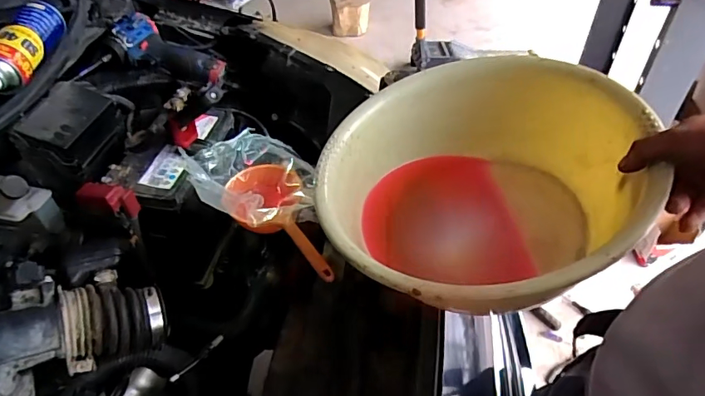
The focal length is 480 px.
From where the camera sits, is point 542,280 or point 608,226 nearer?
point 542,280

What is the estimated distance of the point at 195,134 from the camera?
78.1cm

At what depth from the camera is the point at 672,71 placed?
1.35 meters

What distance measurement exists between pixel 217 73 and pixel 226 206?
0.34m

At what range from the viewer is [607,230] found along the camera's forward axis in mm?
576

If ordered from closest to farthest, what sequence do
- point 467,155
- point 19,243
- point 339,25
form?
point 467,155 → point 19,243 → point 339,25

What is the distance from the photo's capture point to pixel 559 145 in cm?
62.3

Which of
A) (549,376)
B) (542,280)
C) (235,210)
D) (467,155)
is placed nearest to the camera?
(542,280)

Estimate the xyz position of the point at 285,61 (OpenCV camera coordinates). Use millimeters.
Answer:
(-124, -253, 888)

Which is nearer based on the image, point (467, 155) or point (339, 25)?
point (467, 155)

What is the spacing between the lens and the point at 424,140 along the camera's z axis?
2.257 ft

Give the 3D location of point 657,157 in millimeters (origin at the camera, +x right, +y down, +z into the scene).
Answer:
(284, -38, 455)

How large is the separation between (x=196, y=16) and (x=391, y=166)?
1.852 ft

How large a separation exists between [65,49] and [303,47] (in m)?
0.39

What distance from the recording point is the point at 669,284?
0.35 meters

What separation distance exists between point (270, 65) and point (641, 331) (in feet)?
2.41

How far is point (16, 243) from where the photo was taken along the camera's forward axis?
0.81 meters

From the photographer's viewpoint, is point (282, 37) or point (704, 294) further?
point (282, 37)

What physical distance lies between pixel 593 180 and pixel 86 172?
72.2 centimetres

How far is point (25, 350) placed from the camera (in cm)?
48.2

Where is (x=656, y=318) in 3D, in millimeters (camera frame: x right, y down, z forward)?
(210, 83, 338)

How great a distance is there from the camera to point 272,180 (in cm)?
70.6

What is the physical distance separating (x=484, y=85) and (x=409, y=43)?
83.41 inches
